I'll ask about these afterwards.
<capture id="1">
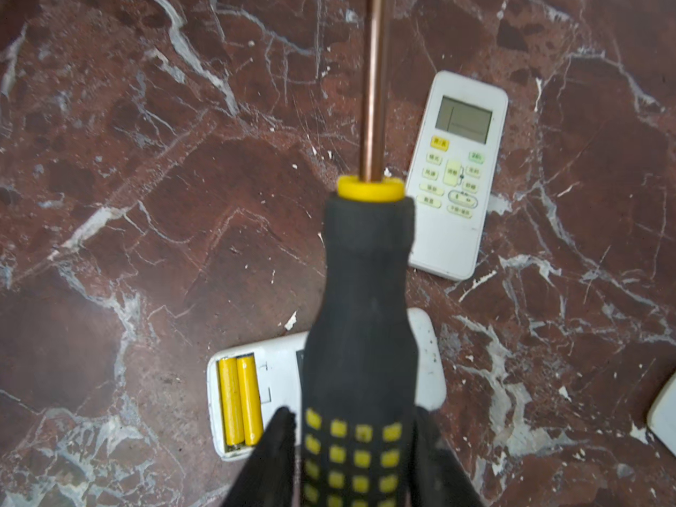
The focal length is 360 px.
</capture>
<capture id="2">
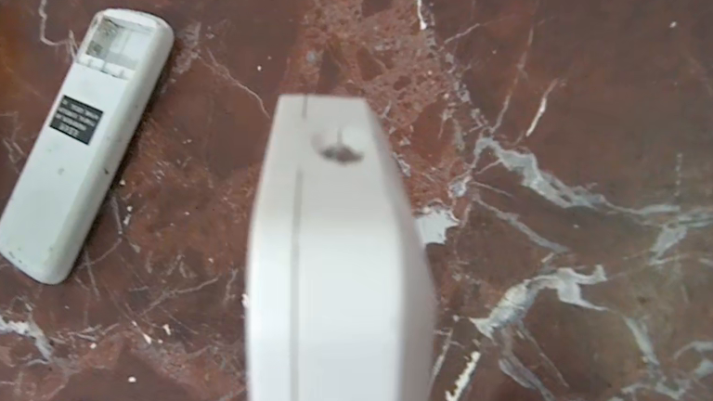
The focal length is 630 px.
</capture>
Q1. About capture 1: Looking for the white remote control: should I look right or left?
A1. right

